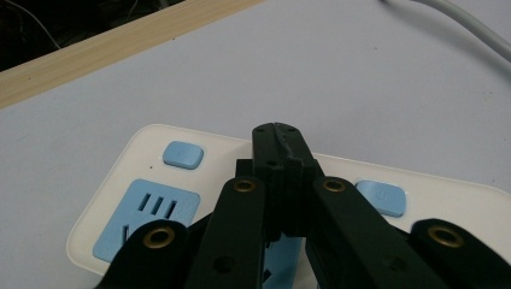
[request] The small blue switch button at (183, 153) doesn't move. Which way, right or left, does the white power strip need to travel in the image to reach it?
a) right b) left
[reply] b
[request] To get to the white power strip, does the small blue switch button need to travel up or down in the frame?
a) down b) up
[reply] a
